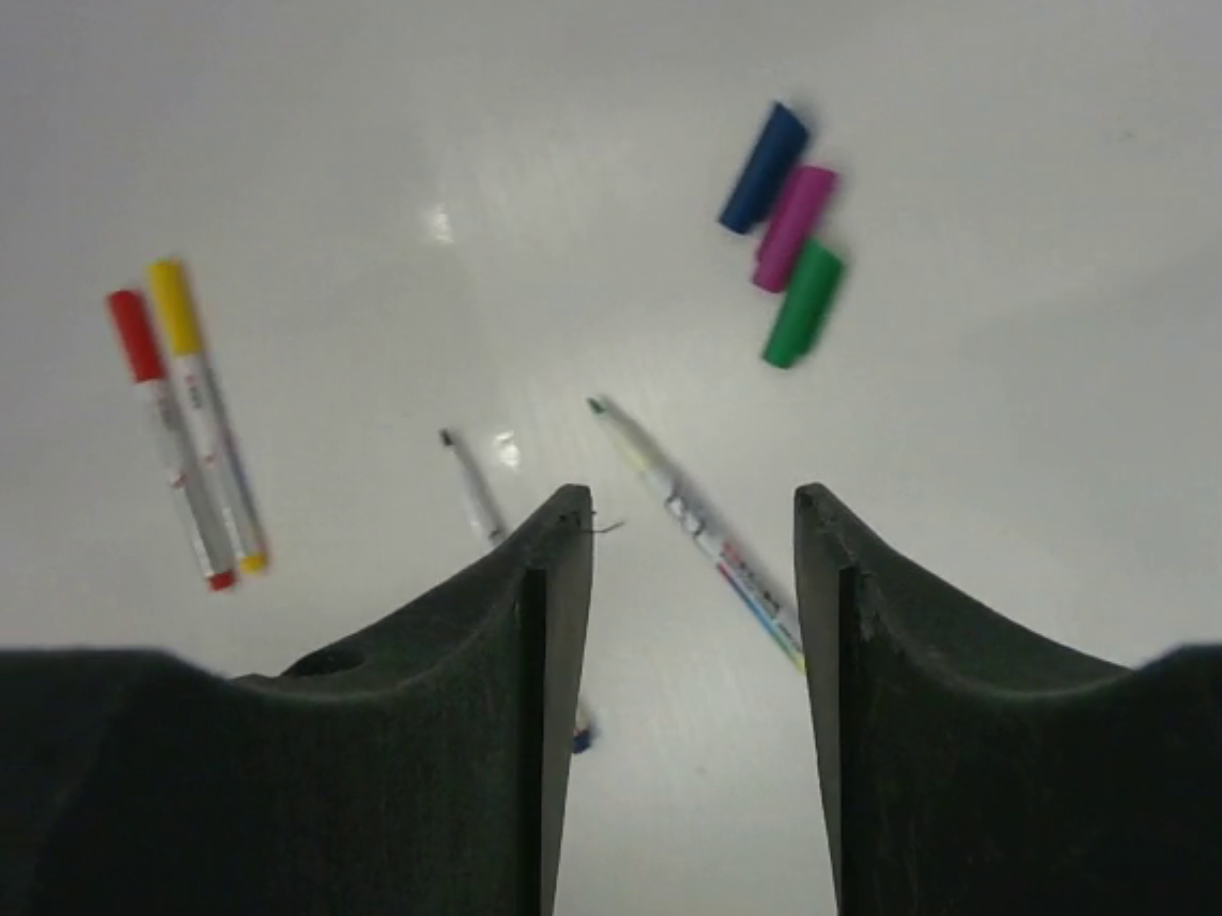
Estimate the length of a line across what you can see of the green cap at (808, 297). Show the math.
Real size ≈ 4.0 cm
Edge pixels: (782, 366), (827, 248)
Apparent size = √((827 - 782)² + (366 - 248)²) = 126 px
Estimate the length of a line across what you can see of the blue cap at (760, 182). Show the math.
Real size ≈ 4.0 cm
Edge pixels: (736, 233), (794, 115)
Apparent size = √((794 - 736)² + (233 - 115)²) = 131 px
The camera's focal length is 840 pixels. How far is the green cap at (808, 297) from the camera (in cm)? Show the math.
Distance = focal length · real size / apparent size = 840 · 4.0 / 126 = 26.7 cm
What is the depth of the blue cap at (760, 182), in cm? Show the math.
Distance = focal length · real size / apparent size = 840 · 4.0 / 131 = 25.6 cm
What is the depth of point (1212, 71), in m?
0.226
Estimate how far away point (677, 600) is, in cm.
30.6
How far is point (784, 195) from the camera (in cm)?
26.9
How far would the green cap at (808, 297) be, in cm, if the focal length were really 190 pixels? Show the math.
Distance = focal length · real size / apparent size = 190 · 4.0 / 126 = 6.0 cm
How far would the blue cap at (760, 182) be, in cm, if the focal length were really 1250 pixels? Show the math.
Distance = focal length · real size / apparent size = 1250 · 4.0 / 131 = 38.2 cm
